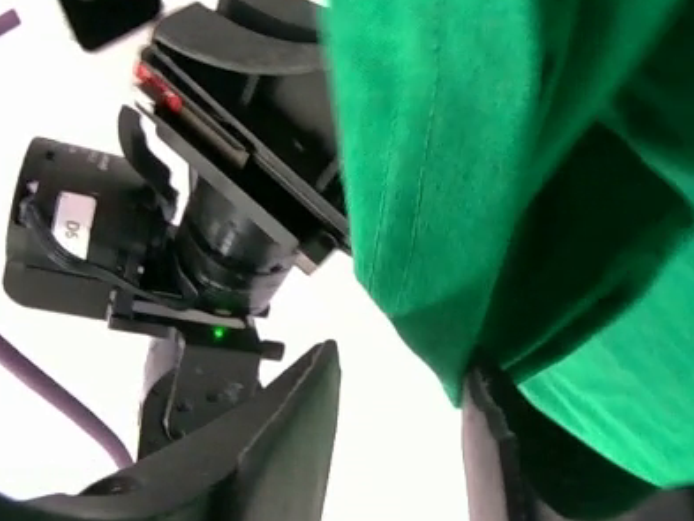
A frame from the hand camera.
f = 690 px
[INFO] the spot at x=426, y=198 distance from viewpoint: 0.13 m
[INFO] range to the spot at x=106, y=345: 0.81 m
[INFO] sensor-to-spot at x=456, y=262 distance: 0.13 m
